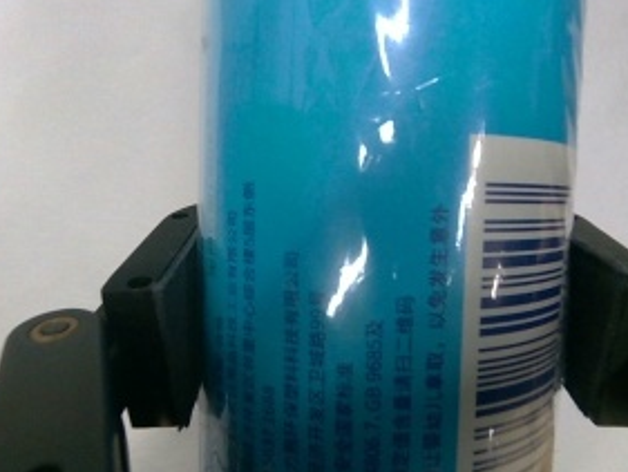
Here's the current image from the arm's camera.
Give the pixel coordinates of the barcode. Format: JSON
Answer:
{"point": [521, 305]}
